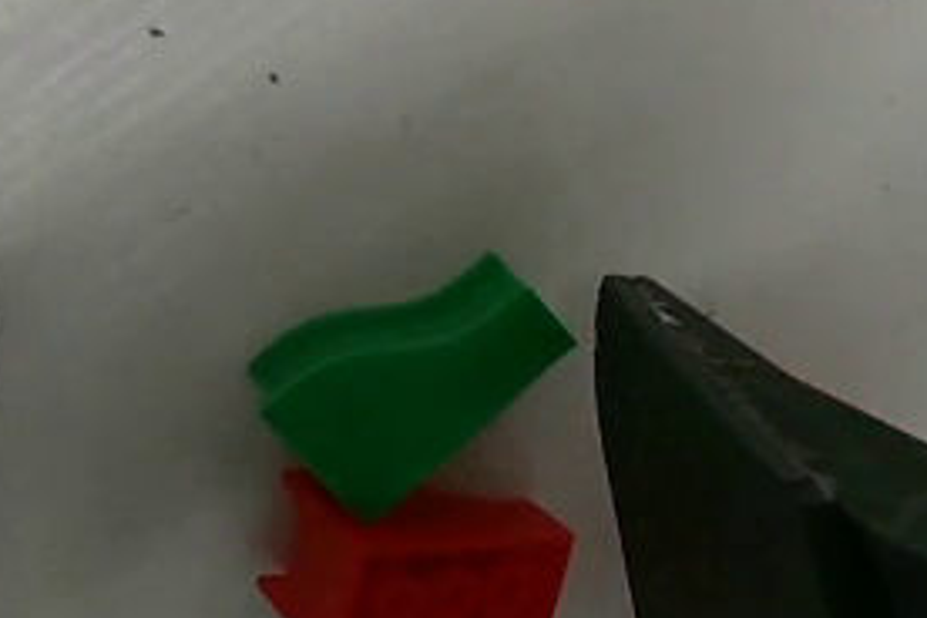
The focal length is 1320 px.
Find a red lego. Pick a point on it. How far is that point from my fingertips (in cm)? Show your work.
Where the fingertips would meet: at (279, 302), depth ≈ 14.9 cm
Red lego: at (414, 579), depth ≈ 15.1 cm
Forward = object depth − fingertip depth = 15.1 − 14.9 = 0.2 cm
Right of the fingertips ≈ 1.5 cm
Down from the fingertips ≈ 3.2 cm
Total distance = √(forward² + right² + down²) = √(0.2² + 1.5² + 3.2²) = 3.5 cm
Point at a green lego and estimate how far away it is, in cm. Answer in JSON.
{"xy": [414, 371], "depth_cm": 14.7}
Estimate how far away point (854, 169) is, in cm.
16.6
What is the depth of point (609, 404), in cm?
14.2
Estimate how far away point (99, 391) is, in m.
0.157
